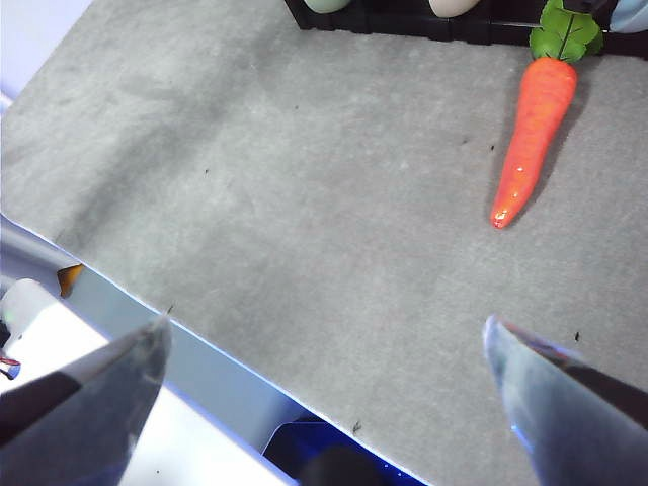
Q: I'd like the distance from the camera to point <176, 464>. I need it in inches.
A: 14.6 in or so.
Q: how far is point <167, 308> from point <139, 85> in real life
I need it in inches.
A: It comes to 13.9 in.
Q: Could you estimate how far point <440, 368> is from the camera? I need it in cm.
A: About 32.8 cm.
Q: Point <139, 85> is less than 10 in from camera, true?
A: No.
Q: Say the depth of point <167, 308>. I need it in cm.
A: Depth: 44.6 cm.
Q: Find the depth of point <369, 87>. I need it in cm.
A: 46.7 cm.
